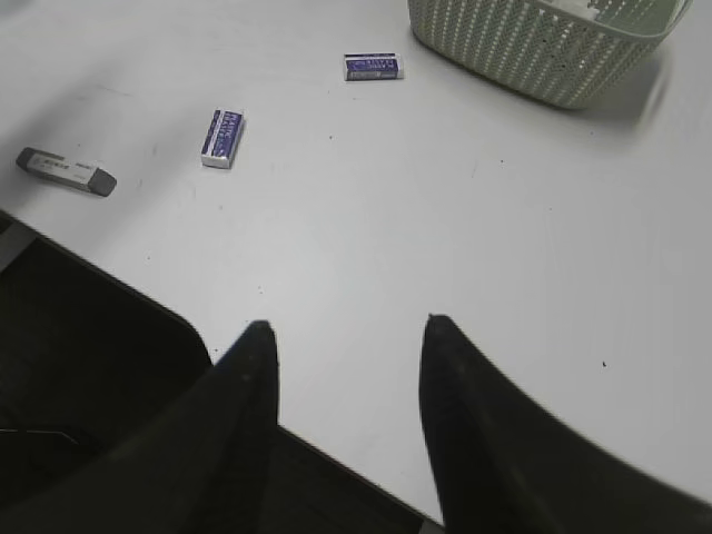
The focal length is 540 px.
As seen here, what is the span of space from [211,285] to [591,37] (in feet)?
0.994

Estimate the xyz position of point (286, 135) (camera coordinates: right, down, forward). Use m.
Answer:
(-0.053, -0.083, 0.406)

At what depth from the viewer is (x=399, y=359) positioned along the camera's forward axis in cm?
33.1

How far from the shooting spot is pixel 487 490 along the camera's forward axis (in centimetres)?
7.5

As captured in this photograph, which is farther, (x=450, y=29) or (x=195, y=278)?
(x=450, y=29)

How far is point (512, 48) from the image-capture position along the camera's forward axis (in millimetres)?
412

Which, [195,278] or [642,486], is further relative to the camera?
[195,278]

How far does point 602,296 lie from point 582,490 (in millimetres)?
333

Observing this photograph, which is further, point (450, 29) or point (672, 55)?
point (672, 55)

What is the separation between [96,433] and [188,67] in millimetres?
731

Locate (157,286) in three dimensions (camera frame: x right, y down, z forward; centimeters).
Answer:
(-12.4, 2.4, 33.9)

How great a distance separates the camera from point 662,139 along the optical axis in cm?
44.2

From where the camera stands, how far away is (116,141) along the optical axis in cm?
38.7

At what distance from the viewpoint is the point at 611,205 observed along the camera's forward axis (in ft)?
1.327

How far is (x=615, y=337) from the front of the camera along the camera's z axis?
0.352 metres

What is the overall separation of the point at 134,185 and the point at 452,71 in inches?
10.48

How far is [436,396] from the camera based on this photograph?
0.345 feet

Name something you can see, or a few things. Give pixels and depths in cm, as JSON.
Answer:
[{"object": "erasers", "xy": [68, 171], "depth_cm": 35.8}]
